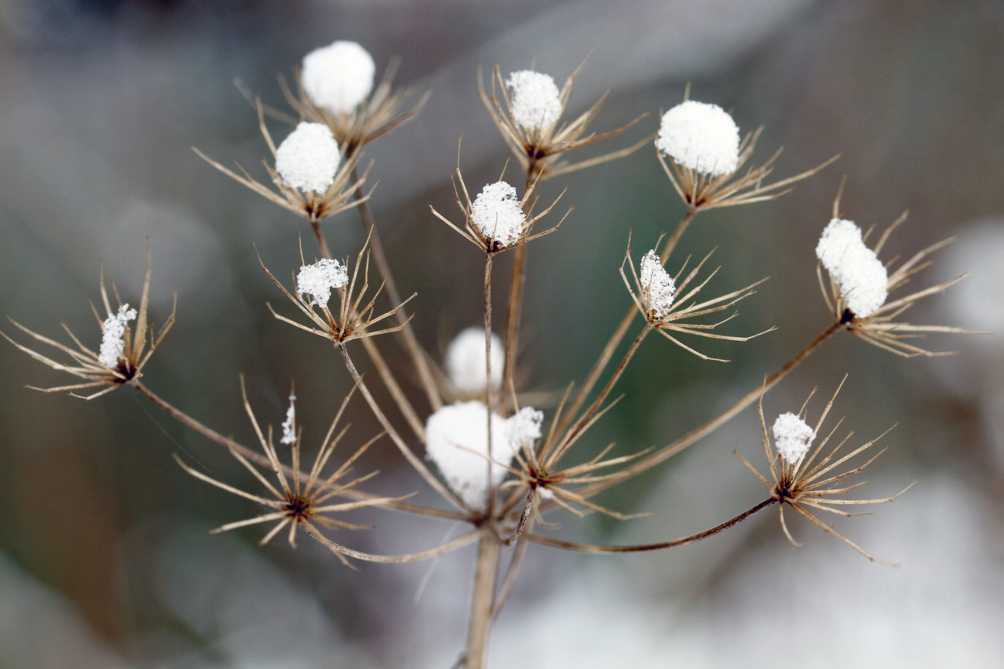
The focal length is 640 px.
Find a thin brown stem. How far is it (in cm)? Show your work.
Position in the image: (268, 461)
Edge pixels: (129, 383), (464, 518)
Size in pixels = √((464 - 129)² + (518 - 383)²) = 361 px
Actual size ≈ 4.2 cm
Distance from the camera = focal length × actual size / size in pixels = 640 × 4.2 / 361 = 7.4 cm
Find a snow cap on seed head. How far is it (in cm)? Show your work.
Position in the image: (853, 267)
Edge pixels: (829, 222), (874, 310)
Size in pixels = √((874 - 829)² + (310 - 222)²) = 99 px
Actual size ≈ 1.2 cm
Distance from the camera = focal length × actual size / size in pixels = 640 × 1.2 / 99 = 7.8 cm
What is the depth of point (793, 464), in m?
0.065
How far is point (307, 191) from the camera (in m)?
0.074
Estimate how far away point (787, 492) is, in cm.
6.5
